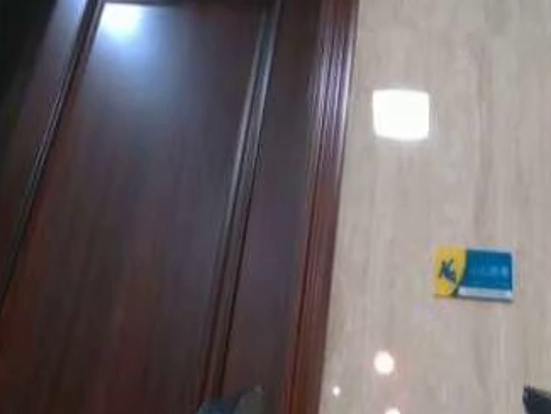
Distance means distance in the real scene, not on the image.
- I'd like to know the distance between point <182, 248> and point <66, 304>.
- around 22.2 centimeters
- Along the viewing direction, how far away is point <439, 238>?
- around 86.2 centimeters
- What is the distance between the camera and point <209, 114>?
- around 116.0 centimeters
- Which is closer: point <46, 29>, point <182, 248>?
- point <182, 248>
